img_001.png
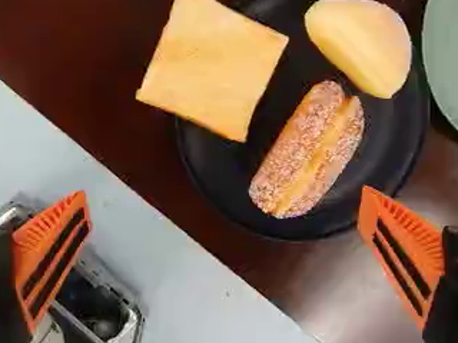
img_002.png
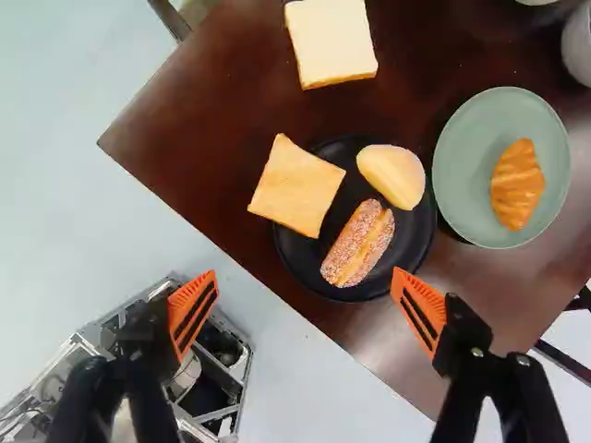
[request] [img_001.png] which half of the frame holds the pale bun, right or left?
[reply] right
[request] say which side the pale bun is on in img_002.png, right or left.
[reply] right
